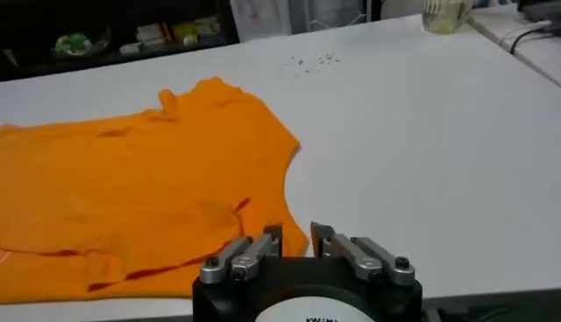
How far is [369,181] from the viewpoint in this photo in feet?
1.03

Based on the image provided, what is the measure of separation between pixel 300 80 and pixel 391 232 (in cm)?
32.5

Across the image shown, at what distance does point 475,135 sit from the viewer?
1.113 ft

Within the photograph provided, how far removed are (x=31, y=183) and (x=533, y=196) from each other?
60.7 cm

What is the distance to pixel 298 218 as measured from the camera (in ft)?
0.96

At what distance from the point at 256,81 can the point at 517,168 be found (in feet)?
1.33

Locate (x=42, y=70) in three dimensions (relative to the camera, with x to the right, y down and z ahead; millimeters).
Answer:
(-1520, -579, 1792)

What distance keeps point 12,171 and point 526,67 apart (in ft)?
2.58

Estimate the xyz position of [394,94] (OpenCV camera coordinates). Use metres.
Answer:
(0.166, -0.100, 0.427)

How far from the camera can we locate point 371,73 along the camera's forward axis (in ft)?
1.59

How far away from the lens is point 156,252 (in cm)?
28.4

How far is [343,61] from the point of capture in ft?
1.75

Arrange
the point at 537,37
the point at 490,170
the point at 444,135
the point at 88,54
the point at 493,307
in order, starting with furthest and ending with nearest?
1. the point at 88,54
2. the point at 537,37
3. the point at 444,135
4. the point at 490,170
5. the point at 493,307

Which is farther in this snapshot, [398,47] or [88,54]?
[88,54]

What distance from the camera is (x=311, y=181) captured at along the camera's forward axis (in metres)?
0.33

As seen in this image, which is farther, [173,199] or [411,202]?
[173,199]

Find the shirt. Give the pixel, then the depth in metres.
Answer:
[131, 192], 0.354 metres

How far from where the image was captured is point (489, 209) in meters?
0.27
